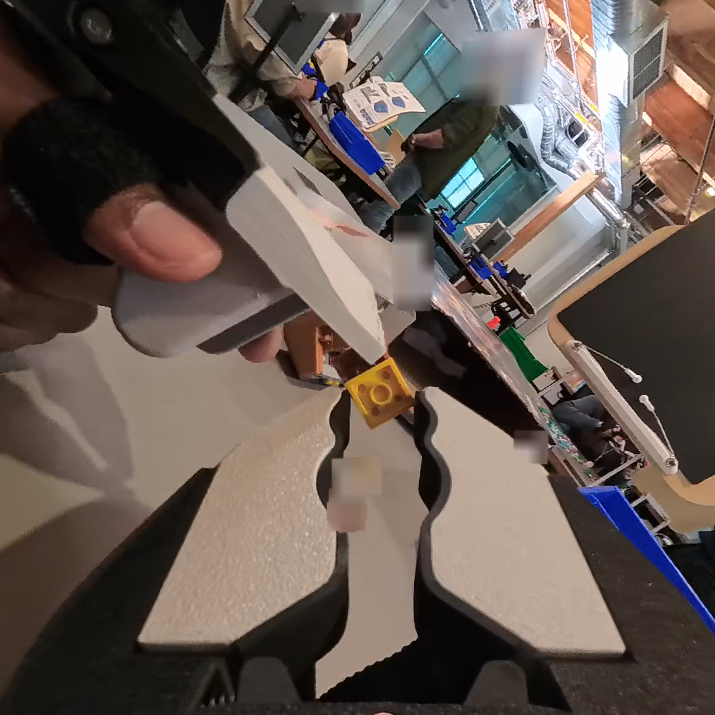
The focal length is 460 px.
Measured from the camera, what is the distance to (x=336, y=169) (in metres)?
5.25

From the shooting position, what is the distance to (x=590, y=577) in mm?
67

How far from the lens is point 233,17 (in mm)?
2075

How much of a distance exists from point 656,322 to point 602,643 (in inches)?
26.34

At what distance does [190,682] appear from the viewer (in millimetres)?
54

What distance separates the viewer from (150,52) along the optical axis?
106mm

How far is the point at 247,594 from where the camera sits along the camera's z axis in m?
0.07

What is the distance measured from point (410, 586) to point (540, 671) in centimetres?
23.1

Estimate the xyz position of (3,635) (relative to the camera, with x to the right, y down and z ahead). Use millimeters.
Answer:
(-96, 77, 121)

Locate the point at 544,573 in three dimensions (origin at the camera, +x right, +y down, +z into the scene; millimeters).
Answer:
(30, 35, 68)

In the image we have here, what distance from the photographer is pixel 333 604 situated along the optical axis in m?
0.07

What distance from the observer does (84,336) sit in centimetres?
22.1

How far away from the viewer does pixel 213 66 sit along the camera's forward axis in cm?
216.4

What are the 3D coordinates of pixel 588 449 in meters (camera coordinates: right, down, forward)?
(1.201, 0.492, 2.260)
